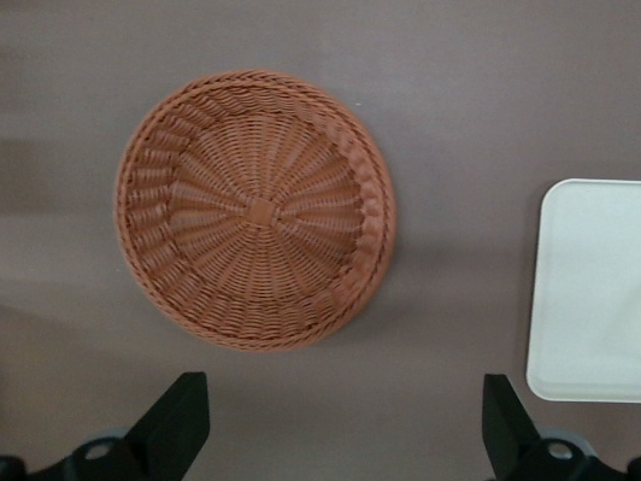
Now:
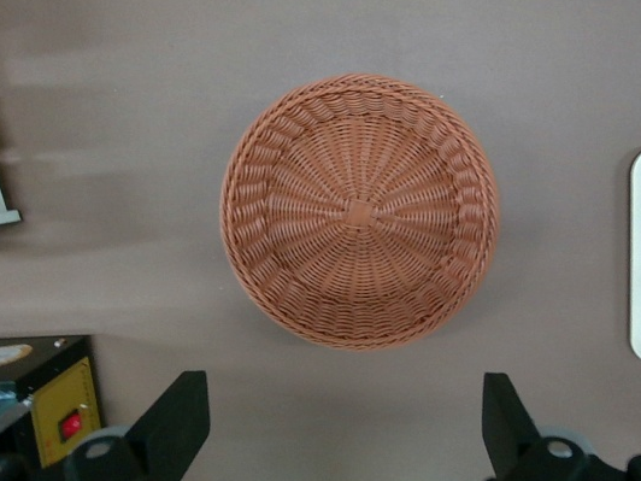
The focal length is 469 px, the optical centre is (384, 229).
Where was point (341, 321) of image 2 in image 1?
[231, 318]
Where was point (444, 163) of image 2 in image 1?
[352, 172]
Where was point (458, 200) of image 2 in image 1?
[363, 211]
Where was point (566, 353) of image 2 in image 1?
[462, 380]
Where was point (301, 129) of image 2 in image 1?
[211, 119]
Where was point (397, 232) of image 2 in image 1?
[297, 235]
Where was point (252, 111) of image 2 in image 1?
[166, 95]
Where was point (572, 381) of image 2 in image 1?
[465, 408]
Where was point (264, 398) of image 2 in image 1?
[151, 388]
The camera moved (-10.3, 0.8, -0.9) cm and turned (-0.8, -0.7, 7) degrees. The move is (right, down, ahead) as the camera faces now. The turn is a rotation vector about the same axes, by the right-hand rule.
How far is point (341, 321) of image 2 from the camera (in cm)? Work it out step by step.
Match in image 1: (231, 318)
Lens distortion: small
Corrected for the turn = (231, 318) rotated by (0.8, 0.7, -7) degrees = (249, 328)
Disparity in x = 249 - 341 = -92 px
Pixels from centre = 249 - 384 = -135 px
Depth = (focal length * move right - pixels from centre * move ahead) / disparity = (469 * (-10.3) - (-135) * (-0.9)) / (-92) = (-4830.7 - 121.5) / (-92) = -4952.2 / (-92) = 53.8 cm
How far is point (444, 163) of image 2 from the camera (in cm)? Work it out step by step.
Match in image 1: (352, 172)
Lens distortion: small
Corrected for the turn = (352, 172) rotated by (0.8, 0.7, -7) degrees = (351, 169)
Disparity in x = 351 - 444 = -93 px
Pixels from centre = 351 - 384 = -33 px
Depth = (focal length * move right - pixels from centre * move ahead) / disparity = (469 * (-10.3) - (-33) * (-0.9)) / (-93) = (-4830.7 - 29.7) / (-93) = -4860.4 / (-93) = 52.3 cm
